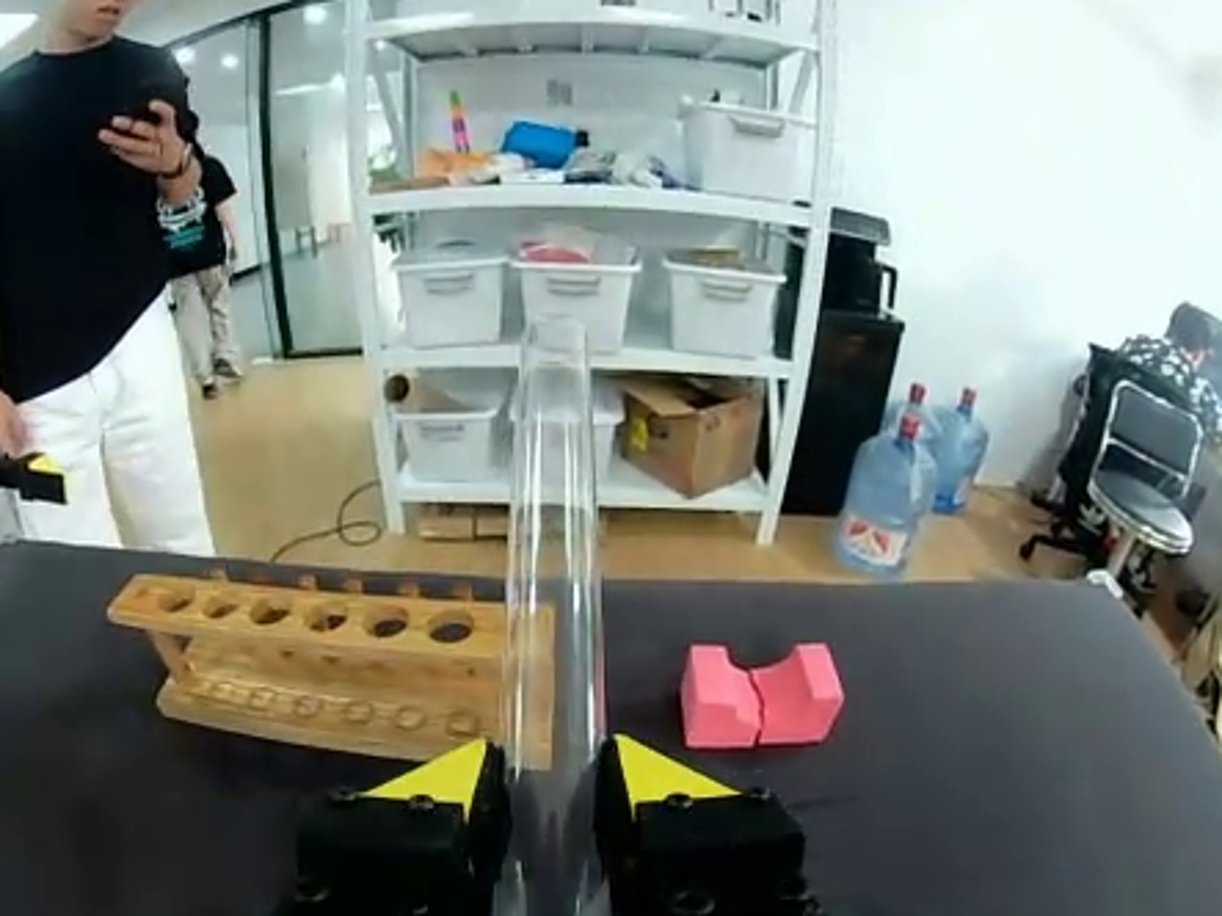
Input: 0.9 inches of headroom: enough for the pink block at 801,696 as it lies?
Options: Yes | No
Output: No
